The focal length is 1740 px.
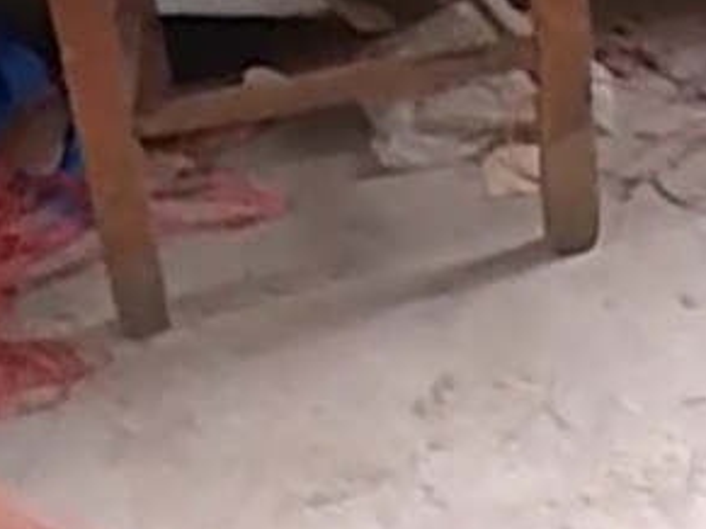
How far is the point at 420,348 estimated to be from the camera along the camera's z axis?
5.292ft

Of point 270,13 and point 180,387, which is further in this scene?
point 270,13

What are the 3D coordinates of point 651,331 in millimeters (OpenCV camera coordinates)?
(267, 60, 1542)

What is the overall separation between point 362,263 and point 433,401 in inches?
13.23

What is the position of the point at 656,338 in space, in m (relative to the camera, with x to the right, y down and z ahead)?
(0.270, 0.066, 1.536)

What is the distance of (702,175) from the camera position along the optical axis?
1.83 meters

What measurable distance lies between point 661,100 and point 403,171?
1.017 ft

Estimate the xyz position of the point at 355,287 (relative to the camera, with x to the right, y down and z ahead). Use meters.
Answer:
(0.003, 0.023, 1.753)

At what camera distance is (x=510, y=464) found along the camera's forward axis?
136.3cm

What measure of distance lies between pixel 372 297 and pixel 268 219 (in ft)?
0.64

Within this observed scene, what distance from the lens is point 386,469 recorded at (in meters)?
1.38

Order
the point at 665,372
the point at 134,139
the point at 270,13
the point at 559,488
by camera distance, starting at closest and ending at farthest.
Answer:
the point at 559,488, the point at 665,372, the point at 134,139, the point at 270,13

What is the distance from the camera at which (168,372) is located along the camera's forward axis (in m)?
1.62

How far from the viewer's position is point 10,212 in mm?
1955

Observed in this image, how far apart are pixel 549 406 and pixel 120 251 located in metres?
0.46

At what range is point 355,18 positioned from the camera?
7.759 feet

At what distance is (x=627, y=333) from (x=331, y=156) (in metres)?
0.57

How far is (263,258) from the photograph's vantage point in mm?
1854

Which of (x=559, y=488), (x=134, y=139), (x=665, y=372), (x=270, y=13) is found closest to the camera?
(x=559, y=488)

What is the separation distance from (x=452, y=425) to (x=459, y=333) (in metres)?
0.20

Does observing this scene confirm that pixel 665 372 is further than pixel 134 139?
No

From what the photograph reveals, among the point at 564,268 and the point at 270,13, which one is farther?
the point at 270,13

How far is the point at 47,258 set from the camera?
1863 mm
